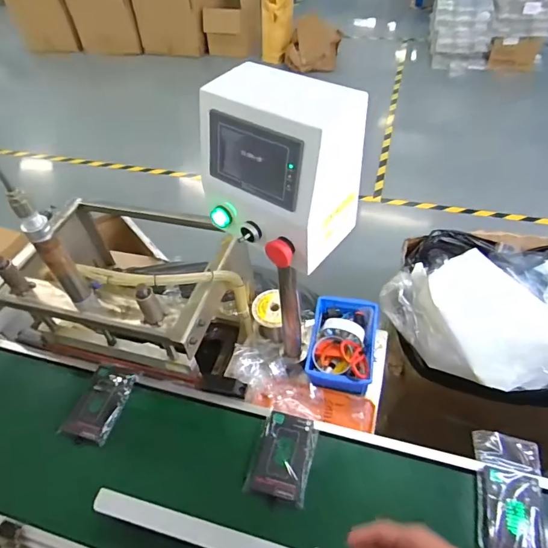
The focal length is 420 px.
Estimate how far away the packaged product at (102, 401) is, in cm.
79.2
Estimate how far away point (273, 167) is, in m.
0.482
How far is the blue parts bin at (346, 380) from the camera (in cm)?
91.0
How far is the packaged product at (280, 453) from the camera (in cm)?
71.7
